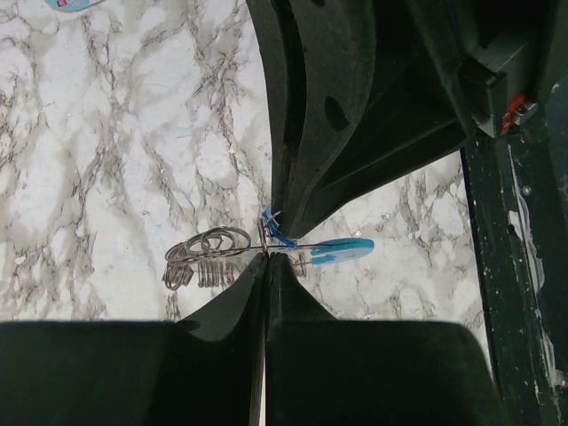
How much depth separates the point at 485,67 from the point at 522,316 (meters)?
approximately 0.355 m

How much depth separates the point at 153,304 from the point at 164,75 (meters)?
approximately 0.066 m

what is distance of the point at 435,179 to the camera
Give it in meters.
approximately 0.463 m

